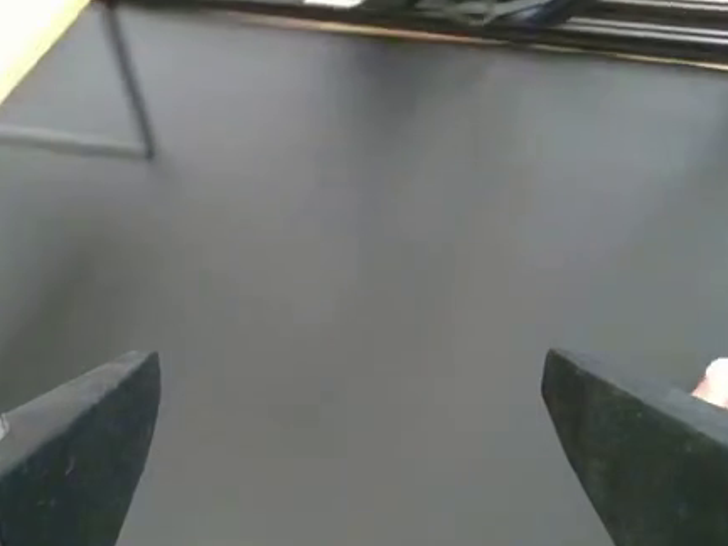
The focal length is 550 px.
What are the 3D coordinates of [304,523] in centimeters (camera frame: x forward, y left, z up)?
(28.2, 3.2, -13.1)

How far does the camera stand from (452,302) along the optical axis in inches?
14.43

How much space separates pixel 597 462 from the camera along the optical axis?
9.4 centimetres

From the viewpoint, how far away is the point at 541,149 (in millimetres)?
456

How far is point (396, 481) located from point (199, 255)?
0.661 ft

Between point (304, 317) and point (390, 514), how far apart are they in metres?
0.130

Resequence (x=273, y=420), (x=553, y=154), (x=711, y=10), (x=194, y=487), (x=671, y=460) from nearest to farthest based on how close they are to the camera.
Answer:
(x=671, y=460), (x=194, y=487), (x=273, y=420), (x=553, y=154), (x=711, y=10)

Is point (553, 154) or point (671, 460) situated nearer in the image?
point (671, 460)

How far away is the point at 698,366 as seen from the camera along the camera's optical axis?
349 mm

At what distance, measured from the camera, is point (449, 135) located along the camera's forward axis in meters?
0.461

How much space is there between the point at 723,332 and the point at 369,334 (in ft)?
0.716

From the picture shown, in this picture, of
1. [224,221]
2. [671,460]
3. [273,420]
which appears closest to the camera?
[671,460]

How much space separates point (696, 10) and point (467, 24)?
207mm

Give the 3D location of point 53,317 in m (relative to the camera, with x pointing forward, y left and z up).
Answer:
(0.344, 0.210, -0.030)

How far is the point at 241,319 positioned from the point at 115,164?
0.627 ft

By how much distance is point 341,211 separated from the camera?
408 mm

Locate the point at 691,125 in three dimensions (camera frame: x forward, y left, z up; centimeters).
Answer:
(47.8, -26.4, 12.0)

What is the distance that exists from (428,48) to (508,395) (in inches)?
13.84

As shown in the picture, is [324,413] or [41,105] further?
[41,105]

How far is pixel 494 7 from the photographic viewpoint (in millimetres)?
542

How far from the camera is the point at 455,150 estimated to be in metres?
0.452

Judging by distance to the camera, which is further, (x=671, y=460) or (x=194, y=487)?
(x=194, y=487)

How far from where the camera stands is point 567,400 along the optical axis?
0.103 metres
